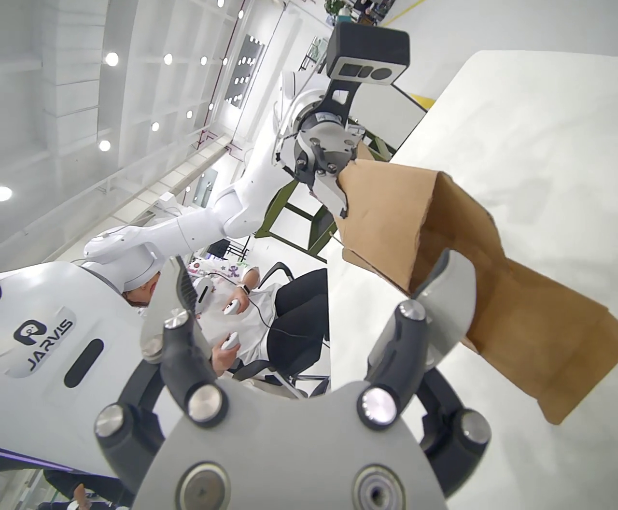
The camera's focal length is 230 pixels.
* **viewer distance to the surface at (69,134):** 3.314 m
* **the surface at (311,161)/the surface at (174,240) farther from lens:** The surface at (174,240)
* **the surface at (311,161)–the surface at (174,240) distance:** 0.418 m
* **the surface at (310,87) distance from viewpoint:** 0.306 m
